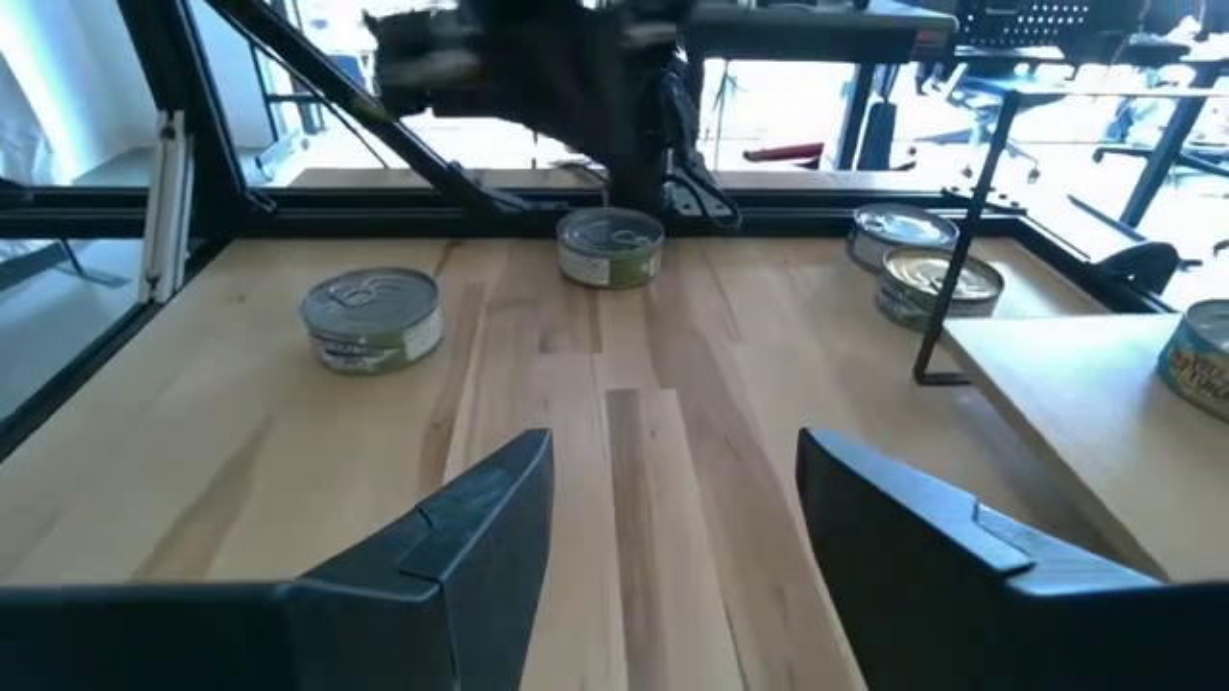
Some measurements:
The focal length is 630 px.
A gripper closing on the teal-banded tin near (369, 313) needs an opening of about 8.1 centimeters.
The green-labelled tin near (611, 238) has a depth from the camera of 49.3 centimeters.
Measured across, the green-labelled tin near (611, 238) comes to 7.9 centimeters.
